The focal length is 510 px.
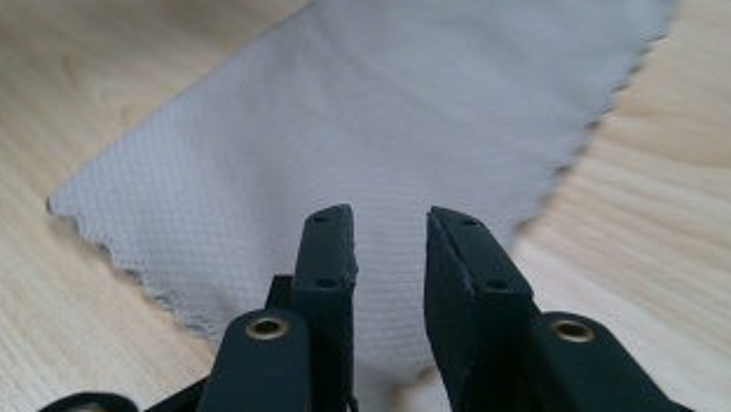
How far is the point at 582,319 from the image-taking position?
7.1cm

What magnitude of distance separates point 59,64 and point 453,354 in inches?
8.28

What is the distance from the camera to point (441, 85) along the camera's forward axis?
0.663 ft

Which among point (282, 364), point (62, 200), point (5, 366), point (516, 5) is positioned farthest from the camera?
point (516, 5)

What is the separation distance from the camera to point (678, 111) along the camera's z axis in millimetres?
193

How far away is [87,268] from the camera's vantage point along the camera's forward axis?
0.496 ft

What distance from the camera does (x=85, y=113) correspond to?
0.634 ft

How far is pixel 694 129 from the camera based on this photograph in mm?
187

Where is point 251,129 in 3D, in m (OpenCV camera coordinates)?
(-0.042, -0.028, 0.187)

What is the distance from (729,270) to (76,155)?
216mm

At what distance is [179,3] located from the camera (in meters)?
0.239

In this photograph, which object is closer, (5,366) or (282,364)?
(282,364)

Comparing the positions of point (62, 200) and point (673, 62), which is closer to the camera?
point (62, 200)

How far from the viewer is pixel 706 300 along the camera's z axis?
0.145 m

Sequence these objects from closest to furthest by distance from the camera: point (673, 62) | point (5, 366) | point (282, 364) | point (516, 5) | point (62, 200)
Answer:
1. point (282, 364)
2. point (5, 366)
3. point (62, 200)
4. point (673, 62)
5. point (516, 5)

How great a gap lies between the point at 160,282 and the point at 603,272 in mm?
130

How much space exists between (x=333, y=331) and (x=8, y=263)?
0.434 feet

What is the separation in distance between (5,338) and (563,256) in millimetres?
163

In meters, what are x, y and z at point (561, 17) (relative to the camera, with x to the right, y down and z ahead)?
(0.086, -0.083, 0.231)

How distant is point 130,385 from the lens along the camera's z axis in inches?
5.09

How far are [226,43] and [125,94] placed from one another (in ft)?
0.158

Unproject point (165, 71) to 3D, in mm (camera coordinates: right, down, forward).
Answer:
(-82, -55, 209)

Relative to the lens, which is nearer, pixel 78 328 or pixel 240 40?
pixel 78 328
